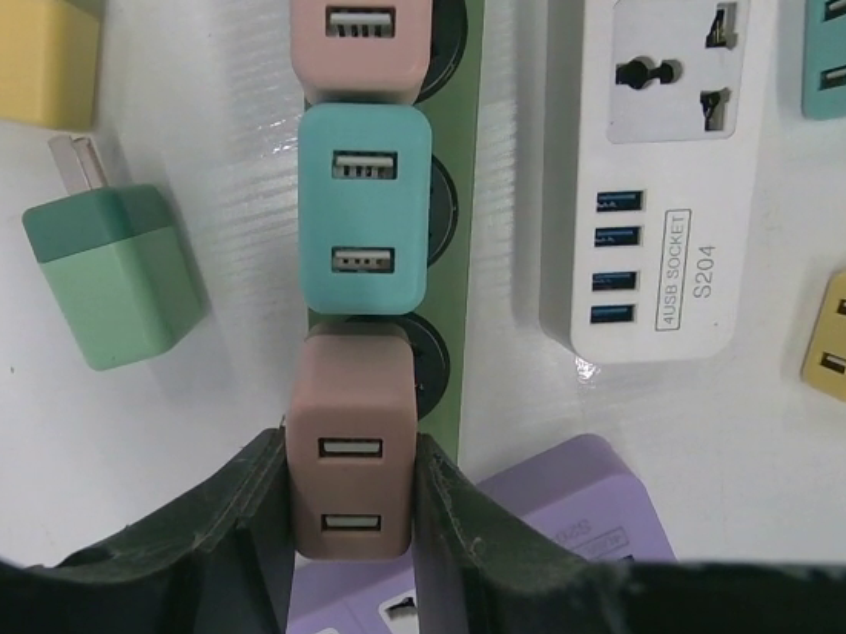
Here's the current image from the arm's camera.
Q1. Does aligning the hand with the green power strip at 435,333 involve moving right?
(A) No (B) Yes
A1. B

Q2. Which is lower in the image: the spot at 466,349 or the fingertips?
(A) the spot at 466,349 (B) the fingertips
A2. B

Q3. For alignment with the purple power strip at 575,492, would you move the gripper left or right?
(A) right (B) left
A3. A

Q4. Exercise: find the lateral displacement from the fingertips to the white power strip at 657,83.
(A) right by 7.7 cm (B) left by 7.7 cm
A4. A

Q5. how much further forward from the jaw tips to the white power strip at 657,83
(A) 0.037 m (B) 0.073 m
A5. B

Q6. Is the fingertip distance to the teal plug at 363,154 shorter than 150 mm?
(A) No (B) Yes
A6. B

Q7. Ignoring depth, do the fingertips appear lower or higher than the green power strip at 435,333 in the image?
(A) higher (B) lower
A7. B

